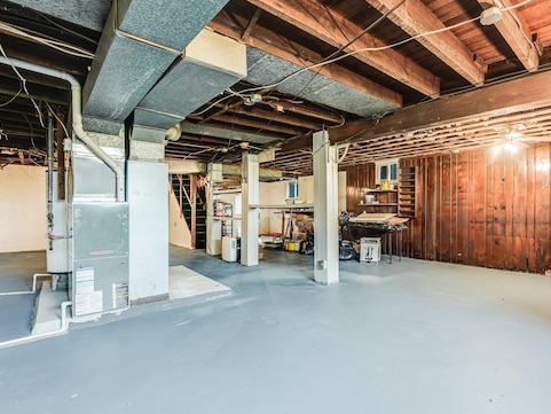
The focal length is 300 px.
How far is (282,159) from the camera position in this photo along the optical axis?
7148 mm

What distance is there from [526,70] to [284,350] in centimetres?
341

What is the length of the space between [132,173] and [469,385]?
3.60 metres

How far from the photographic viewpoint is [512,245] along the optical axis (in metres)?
5.20

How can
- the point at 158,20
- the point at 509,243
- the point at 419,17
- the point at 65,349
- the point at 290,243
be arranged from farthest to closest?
the point at 290,243 → the point at 509,243 → the point at 65,349 → the point at 419,17 → the point at 158,20

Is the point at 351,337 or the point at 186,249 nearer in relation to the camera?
the point at 351,337

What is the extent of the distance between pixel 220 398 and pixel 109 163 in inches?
100

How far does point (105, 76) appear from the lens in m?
2.25

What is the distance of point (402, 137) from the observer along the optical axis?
4748mm

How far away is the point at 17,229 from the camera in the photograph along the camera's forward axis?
864cm

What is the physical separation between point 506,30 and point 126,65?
2685 millimetres

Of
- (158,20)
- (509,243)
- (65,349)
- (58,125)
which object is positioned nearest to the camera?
(158,20)

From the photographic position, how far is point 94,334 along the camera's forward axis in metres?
2.85

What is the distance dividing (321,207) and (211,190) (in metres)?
3.69

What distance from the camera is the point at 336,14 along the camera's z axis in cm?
219

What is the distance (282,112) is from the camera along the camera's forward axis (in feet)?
13.9

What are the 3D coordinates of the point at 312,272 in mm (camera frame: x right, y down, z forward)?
(679, 1167, 5262)

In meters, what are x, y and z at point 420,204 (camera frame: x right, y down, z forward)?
(3.39, -0.05, 6.61)

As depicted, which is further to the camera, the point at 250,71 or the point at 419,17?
the point at 250,71

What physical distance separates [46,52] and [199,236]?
6470 mm

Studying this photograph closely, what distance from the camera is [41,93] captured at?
353 centimetres

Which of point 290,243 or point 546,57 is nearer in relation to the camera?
point 546,57

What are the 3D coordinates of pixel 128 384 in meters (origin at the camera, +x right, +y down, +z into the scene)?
(-0.93, 1.14, 2.00)
